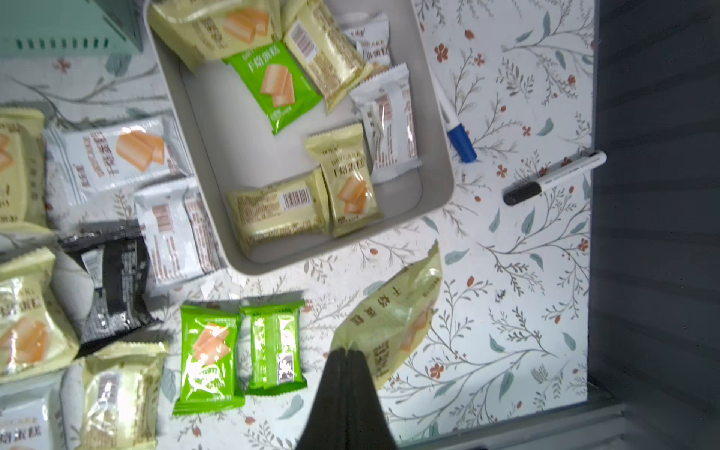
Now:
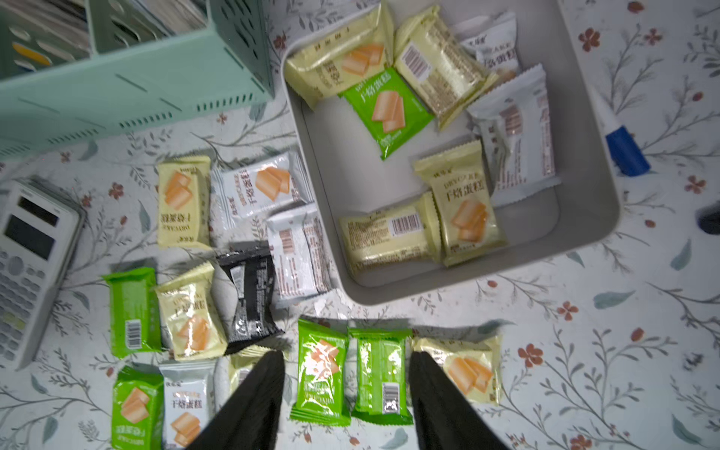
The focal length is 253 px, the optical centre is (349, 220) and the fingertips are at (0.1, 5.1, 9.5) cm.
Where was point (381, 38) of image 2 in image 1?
[265, 7]
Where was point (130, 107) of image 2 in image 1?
out of view
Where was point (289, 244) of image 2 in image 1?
[165, 221]
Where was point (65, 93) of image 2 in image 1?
out of view
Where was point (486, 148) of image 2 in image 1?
[366, 131]
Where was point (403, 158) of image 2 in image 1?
[294, 134]
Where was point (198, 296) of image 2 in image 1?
[29, 292]
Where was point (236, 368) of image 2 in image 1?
[95, 373]
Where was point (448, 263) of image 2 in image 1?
[336, 234]
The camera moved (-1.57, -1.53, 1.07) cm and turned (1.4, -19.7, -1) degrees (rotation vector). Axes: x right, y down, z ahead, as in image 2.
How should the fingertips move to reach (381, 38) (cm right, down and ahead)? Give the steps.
In image 1: (265, 7)
Lens distortion: small
With the camera's turn undone = (265, 7) rotated by (-1.4, 19.7, 1) degrees = (359, 27)
Parallax in x = 359 - 381 = -22 px
Pixels from centre = 359 - 349 = 10 px
Depth = (focal length * move right - pixels from centre * move ahead) / parallax = (253 * (-1.57) - 10 * 1.07) / (-22) = (-397.21 - 10.7) / (-22) = -407.91 / (-22) = 18.5 cm
Right of the camera ~ 2.4 cm
Down from the camera ~ -12.4 cm
From the fingertips = (right, down, depth) - fingertips = (2.4, -12.4, 18.5) - (0.1, 5.1, 9.5) = (2.3, -17.5, 9.0) cm
Between the fingers? no
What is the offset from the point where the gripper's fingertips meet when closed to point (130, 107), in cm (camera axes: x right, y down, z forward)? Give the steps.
In image 1: out of view, so can't triangulate
Estimated depth ~ 21.3 cm
Right of the camera ~ -18.5 cm
Down from the camera ~ -8.9 cm
From the fingertips = (right, down, depth) - fingertips = (-18.5, -8.9, 21.3) - (0.1, 5.1, 9.5) = (-18.6, -14.0, 11.8) cm
Between the fingers? no
